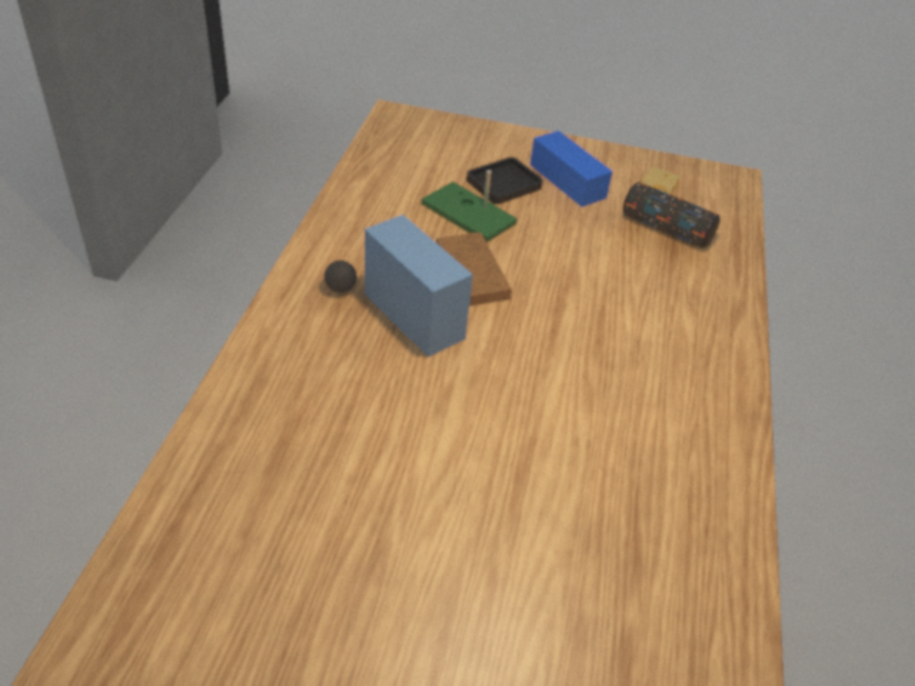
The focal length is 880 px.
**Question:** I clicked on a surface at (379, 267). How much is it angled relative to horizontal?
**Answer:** around 90 deg

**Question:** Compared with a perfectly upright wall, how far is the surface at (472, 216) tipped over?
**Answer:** around 90 deg

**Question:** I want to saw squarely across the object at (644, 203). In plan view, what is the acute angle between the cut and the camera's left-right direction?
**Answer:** around 60 deg

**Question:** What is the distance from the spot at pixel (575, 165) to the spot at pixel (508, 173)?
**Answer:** around 110 millimeters

